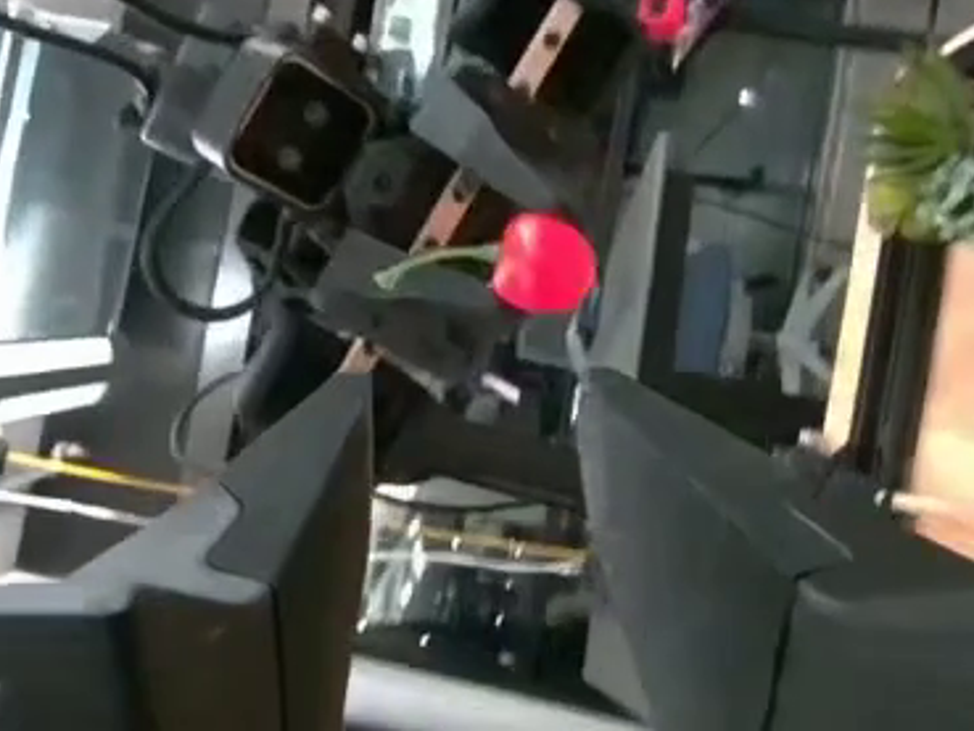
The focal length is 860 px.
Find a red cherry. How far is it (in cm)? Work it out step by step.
Position in the image: (550, 265)
Opposite edges: (497, 263), (595, 263)
Apparent size = 595 - 497 = 98 px
True size ≈ 2.4 cm
Distance = focal length · true size / apparent size = 860 · 2.4 / 98 = 21.1 cm
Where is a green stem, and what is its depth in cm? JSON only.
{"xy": [436, 254], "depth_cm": 27.4}
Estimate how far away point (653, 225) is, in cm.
129.0
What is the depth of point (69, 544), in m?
3.64
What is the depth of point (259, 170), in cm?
30.4
